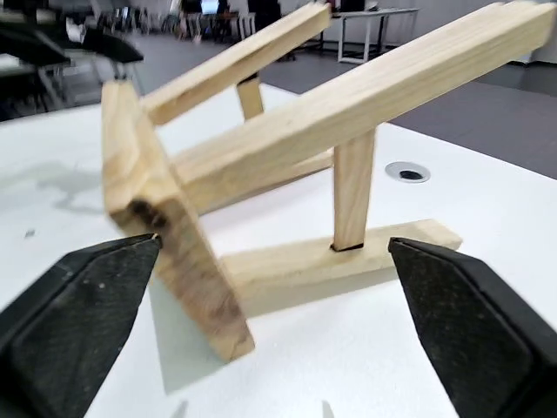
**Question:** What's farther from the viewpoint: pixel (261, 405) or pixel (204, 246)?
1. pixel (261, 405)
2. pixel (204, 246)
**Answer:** 1

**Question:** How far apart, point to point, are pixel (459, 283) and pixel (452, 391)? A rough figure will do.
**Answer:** 3 cm

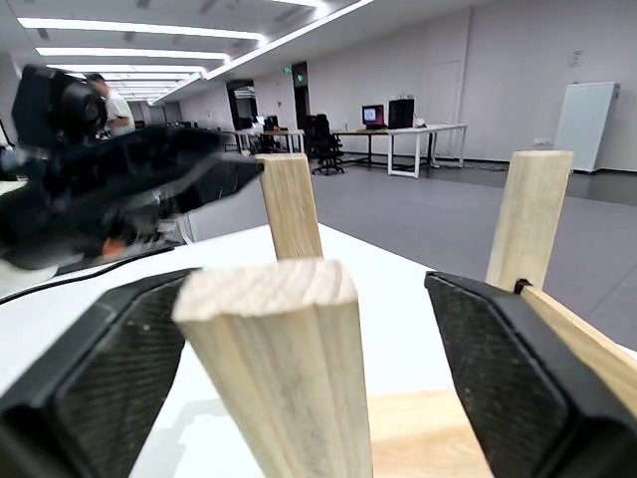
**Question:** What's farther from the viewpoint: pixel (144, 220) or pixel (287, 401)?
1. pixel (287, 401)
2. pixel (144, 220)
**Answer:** 2

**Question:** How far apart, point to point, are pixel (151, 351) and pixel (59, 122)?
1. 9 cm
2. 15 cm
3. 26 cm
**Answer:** 2

